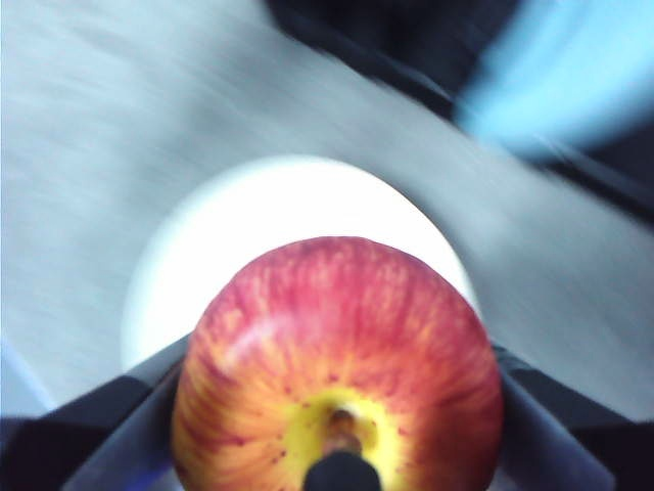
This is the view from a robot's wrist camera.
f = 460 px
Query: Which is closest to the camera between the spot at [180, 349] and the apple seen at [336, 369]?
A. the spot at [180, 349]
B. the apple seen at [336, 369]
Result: B. the apple seen at [336, 369]
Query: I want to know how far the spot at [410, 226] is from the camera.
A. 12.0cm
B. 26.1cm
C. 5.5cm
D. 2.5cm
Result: B. 26.1cm
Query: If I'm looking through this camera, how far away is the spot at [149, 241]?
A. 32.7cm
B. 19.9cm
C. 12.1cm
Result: A. 32.7cm
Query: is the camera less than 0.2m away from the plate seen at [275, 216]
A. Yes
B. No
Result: B. No
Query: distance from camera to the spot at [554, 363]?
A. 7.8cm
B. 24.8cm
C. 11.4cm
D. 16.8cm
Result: B. 24.8cm
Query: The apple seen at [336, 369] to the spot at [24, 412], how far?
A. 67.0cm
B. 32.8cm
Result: B. 32.8cm
